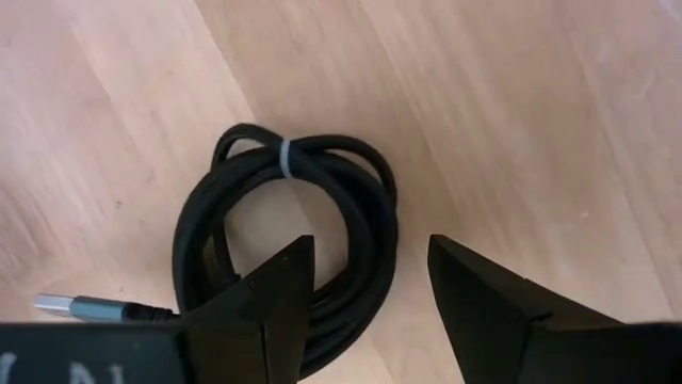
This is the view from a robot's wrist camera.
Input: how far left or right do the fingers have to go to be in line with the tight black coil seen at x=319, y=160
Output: 1.7 cm left
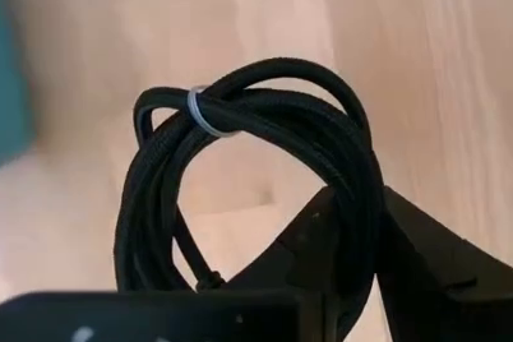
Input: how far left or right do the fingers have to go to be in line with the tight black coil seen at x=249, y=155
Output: 4.6 cm left
